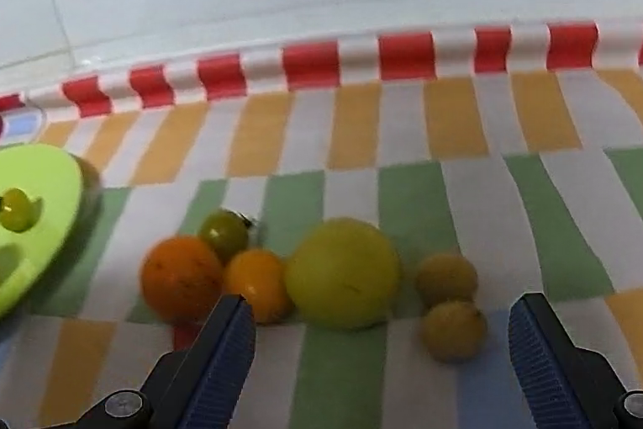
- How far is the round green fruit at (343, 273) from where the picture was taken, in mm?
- The camera is 207mm from the round green fruit at (343, 273).
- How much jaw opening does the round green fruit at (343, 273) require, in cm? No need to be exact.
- Maybe 5cm.
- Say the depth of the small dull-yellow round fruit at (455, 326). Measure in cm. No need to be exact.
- I'd estimate 20cm.
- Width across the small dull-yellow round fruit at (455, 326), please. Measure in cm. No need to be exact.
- Best guess: 3cm.
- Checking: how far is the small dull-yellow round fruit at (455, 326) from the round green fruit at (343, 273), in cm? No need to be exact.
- Just about 5cm.
